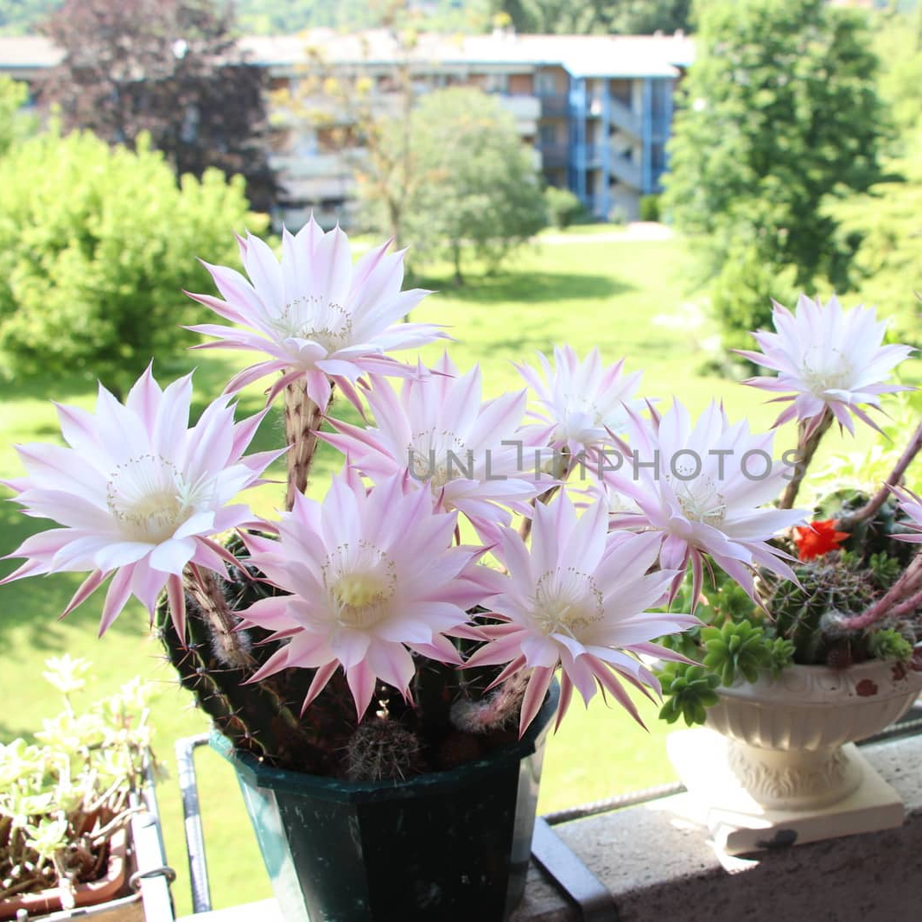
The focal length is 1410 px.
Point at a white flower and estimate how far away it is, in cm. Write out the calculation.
Position in the image: (314, 313)
Endpoints: (189, 293), (447, 338)
Apparent span = √((447 − 189)² + (338 − 293)²) = 262 px
Actual span ≈ 13.4 cm
Distance = focal length × actual span ÷ apparent span = 1410 × 13.4 ÷ 262 = 72.1 cm
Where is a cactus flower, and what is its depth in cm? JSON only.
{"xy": [137, 493], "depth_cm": 69.8}
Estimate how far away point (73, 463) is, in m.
0.696
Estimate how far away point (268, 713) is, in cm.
74.4
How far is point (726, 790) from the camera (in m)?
0.847
